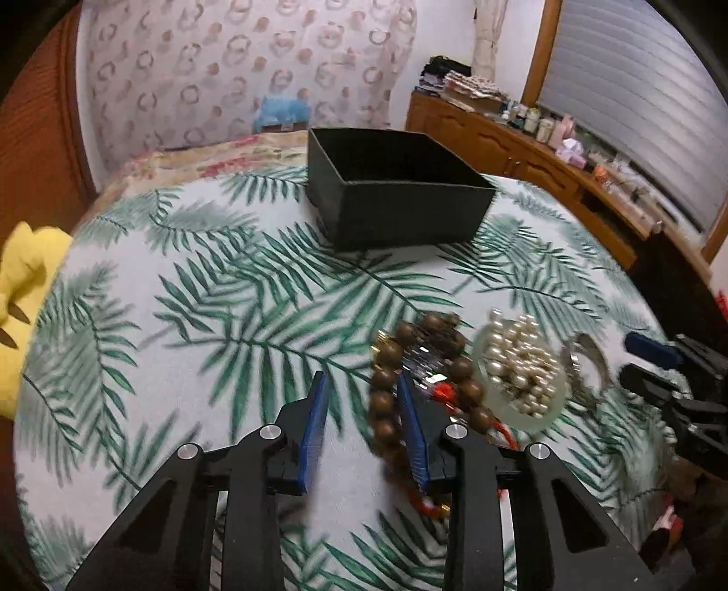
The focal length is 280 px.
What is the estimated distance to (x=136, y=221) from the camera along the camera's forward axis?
198mm

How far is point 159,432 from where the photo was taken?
0.103 m

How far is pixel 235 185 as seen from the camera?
9.66 inches

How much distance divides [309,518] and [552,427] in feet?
0.481

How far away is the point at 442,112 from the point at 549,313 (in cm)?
191.0

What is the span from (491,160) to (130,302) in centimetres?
166.0

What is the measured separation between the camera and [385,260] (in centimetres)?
20.0

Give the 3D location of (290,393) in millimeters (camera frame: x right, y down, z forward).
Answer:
(-36, 41, 131)

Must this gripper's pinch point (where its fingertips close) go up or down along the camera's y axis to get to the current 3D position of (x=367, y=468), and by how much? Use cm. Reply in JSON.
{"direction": "down", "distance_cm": 3.8}

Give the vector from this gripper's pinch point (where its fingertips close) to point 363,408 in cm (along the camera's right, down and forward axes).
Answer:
(0.0, 1.4, 0.1)

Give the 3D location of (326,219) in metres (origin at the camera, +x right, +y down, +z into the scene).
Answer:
(-0.028, -0.069, 0.205)

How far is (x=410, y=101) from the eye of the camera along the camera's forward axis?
1.750 meters

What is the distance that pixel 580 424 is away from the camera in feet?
0.443

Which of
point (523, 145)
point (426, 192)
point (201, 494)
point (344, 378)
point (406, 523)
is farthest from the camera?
point (523, 145)

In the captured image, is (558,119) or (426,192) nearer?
(426,192)

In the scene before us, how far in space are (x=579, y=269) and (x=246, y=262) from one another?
0.336 m

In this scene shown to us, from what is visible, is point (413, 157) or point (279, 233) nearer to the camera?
point (279, 233)

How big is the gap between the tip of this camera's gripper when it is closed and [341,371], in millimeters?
17

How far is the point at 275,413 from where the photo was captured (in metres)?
0.123

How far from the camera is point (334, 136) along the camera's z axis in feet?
0.757

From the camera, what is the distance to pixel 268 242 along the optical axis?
19.6 centimetres

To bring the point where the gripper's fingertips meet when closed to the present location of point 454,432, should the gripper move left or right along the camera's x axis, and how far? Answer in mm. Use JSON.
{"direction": "right", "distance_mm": 28}

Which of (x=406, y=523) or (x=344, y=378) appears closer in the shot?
(x=406, y=523)

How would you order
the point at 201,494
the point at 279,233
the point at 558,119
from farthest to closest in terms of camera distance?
the point at 558,119, the point at 279,233, the point at 201,494

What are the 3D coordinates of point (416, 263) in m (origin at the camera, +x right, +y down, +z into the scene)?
(0.039, -0.034, 0.203)

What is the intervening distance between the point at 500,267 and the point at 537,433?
5.53 inches

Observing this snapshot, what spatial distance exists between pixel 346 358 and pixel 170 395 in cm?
9.9
